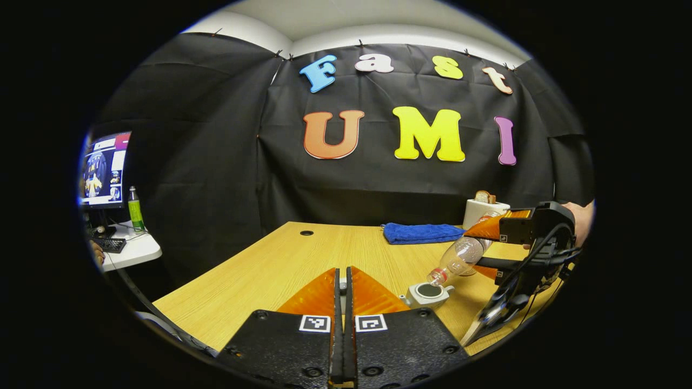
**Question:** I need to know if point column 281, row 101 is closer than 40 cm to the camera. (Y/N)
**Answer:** N

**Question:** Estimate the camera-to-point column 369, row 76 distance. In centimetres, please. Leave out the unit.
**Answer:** 72.5

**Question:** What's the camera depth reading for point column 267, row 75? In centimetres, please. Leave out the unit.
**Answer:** 76.0

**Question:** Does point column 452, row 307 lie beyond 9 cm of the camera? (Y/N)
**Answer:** Y

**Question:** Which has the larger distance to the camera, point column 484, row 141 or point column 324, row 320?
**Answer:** point column 484, row 141

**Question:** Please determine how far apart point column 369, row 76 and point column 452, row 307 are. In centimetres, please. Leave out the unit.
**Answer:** 111.9

